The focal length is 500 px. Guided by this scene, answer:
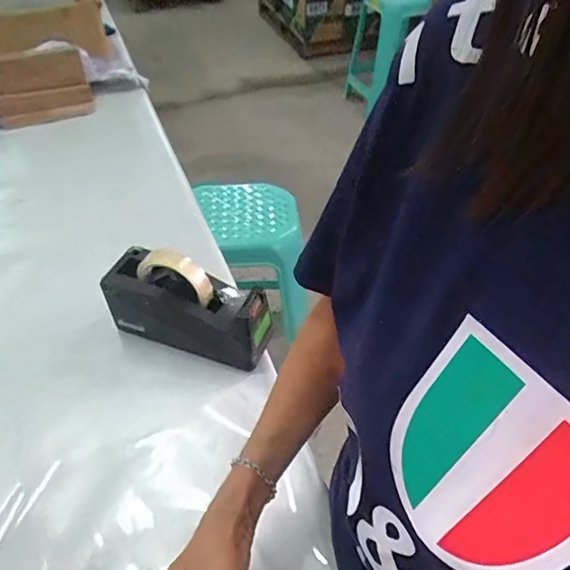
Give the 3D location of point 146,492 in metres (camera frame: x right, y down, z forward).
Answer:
(-0.142, 0.213, 0.510)

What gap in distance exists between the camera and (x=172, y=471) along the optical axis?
0.52m

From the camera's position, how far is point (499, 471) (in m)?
0.23

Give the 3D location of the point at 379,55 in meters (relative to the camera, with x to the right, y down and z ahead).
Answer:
(0.371, -0.900, 1.957)

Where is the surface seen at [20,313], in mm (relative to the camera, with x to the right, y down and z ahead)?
(-366, 39, 688)

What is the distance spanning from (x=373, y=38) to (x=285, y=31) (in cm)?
40.7

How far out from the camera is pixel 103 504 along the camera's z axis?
0.50m

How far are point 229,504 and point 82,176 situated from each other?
79.8 centimetres

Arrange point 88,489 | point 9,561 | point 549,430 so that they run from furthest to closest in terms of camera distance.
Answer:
point 88,489 → point 9,561 → point 549,430

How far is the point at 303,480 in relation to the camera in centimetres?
52.1

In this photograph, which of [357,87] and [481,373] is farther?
[357,87]

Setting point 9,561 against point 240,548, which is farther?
point 9,561

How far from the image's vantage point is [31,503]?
491mm

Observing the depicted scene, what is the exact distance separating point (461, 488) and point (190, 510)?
33.3cm

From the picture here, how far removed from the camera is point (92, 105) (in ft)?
3.29

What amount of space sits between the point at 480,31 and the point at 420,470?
217mm

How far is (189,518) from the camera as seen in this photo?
1.617 feet

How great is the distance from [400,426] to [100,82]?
3.304ft

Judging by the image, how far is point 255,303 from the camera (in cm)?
56.8

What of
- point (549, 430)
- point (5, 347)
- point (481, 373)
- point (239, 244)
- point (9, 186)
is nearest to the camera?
point (549, 430)

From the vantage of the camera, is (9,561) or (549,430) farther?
(9,561)

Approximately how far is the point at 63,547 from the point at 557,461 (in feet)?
1.47

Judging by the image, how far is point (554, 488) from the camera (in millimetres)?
210
